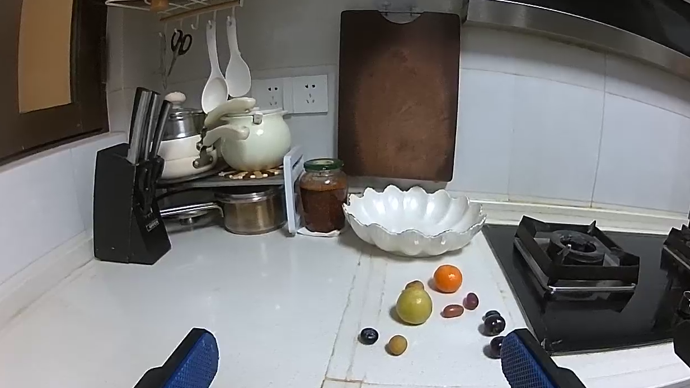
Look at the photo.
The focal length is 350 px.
[request] Approaching the knife block seen at (128, 227) to sweep it over to the chili jar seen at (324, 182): come at it from the left or right, in camera terms? Return JSON.
[reply] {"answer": "left"}
[request] After the wrist spins the camera half a turn around its viewing axis, where would the chili jar be relative to the knife block seen at (128, 227): left or right? Return JSON.
[reply] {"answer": "left"}
[request] Where would the white scalloped bowl seen at (454, 219) land, bottom or top, once the image is given a quarter-turn clockwise? Return JSON.
[reply] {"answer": "bottom"}
